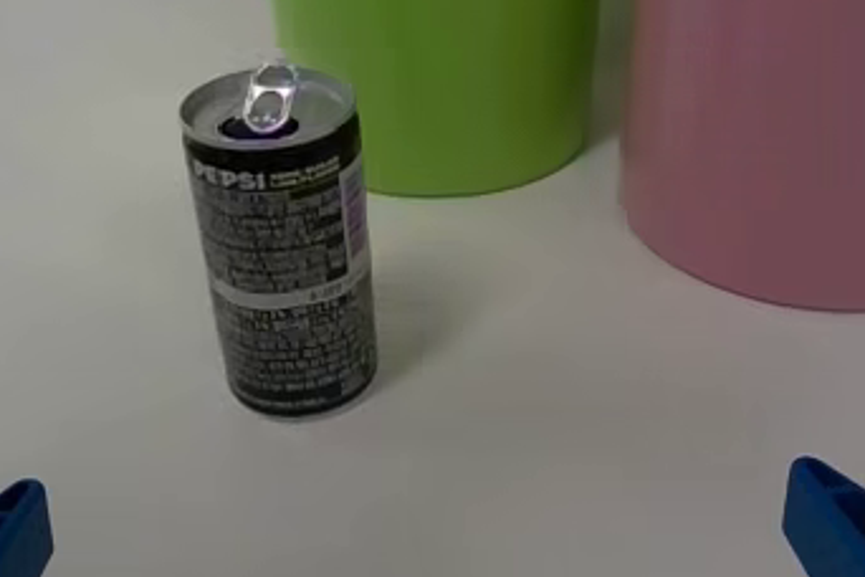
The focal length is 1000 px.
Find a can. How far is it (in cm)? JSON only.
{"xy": [276, 178], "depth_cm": 27.5}
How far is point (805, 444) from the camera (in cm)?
30.6
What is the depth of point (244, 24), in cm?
62.4
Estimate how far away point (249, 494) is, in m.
0.298
